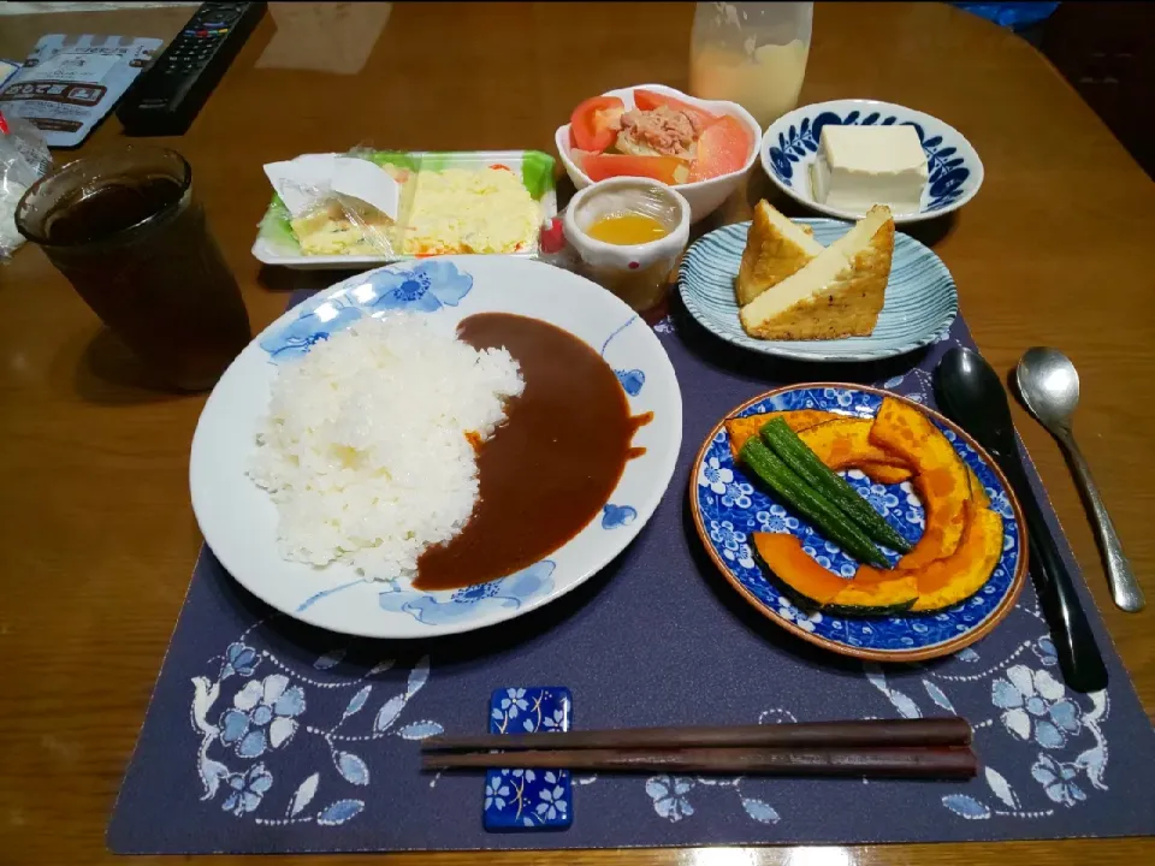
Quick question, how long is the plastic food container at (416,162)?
20.8 cm

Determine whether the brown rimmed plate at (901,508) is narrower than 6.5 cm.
no

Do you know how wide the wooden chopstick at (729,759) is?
0.9 cm

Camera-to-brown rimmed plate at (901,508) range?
39.6 cm

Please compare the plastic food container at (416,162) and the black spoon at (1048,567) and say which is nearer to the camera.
the black spoon

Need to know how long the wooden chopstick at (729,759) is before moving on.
20.7 cm

